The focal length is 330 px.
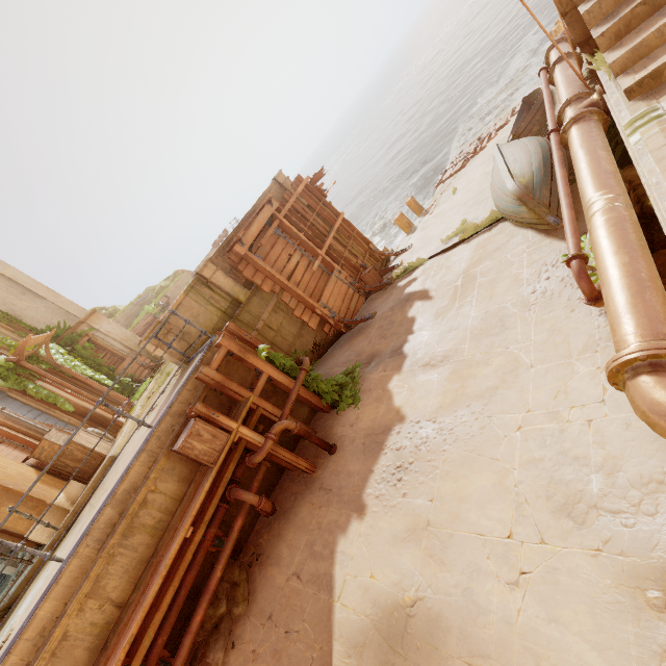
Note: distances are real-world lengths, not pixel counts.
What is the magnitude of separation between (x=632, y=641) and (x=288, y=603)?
404cm

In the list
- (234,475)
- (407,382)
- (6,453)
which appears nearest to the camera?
(234,475)

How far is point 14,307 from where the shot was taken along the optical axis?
1593 cm

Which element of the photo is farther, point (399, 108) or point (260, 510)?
point (399, 108)

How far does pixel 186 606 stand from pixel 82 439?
19.9 ft

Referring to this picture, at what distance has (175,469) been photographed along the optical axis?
568cm

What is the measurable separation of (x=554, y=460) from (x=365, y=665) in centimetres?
313

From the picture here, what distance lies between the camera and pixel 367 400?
283 inches

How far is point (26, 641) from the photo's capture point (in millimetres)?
4195

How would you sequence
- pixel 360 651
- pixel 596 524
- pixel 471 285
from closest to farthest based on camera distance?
pixel 596 524 < pixel 360 651 < pixel 471 285

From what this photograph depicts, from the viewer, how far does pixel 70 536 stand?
6.22 m

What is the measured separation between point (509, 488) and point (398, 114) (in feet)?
243

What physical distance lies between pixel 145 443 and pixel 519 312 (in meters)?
6.92

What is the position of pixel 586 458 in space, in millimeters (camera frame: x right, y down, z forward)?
(2766, 1369, 3635)

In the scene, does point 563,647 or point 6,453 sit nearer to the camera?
point 563,647

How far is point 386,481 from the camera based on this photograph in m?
5.32

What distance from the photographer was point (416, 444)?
17.9ft

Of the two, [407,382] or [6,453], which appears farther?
[6,453]

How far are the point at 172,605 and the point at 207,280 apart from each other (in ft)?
23.0

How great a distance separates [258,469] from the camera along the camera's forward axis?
616 centimetres

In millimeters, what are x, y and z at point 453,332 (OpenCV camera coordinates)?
(2517, -11, 6973)

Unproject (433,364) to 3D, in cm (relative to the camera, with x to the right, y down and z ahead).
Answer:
(202, 64, 670)

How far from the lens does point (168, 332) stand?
26.6 feet
